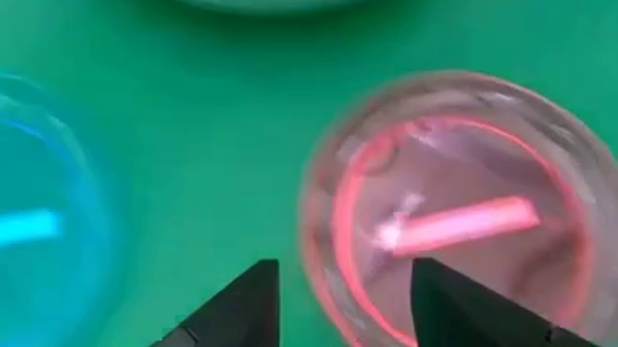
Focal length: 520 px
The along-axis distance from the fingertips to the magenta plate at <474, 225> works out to 13.3 cm.
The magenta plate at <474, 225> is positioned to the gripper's right.
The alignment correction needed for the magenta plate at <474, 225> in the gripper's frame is 7.6 cm to the right and 4.2 cm down.
